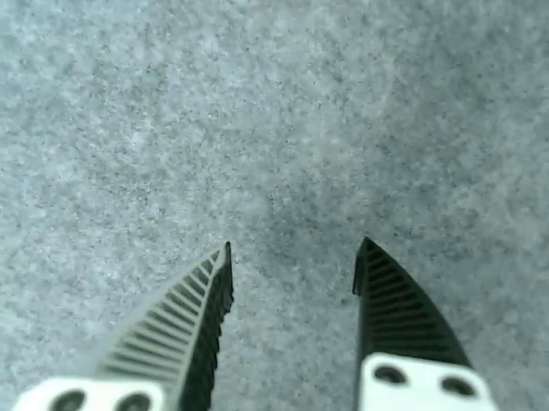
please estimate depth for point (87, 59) Approximately 0.136 m.
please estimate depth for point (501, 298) Approximately 0.173 m.
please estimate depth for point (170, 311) Approximately 0.095 m.
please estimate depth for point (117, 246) Approximately 0.153 m.
